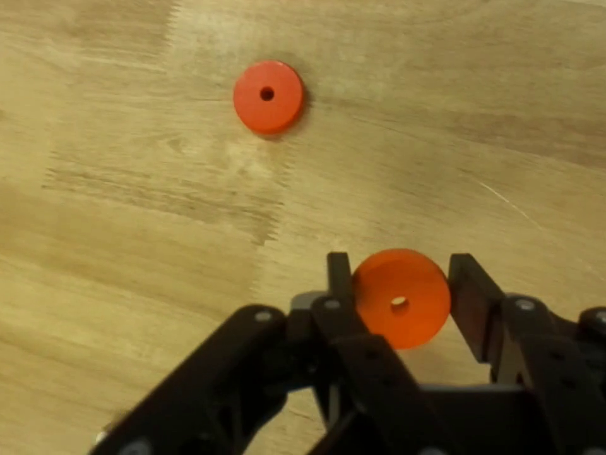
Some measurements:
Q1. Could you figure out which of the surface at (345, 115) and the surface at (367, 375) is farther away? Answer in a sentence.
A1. That would be the surface at (345, 115).

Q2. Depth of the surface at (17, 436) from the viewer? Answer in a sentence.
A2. Its depth is about 26.5 cm.

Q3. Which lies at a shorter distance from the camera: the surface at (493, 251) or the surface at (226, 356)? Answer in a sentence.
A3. The closer one is the surface at (226, 356).

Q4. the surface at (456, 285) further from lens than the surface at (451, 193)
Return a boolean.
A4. False

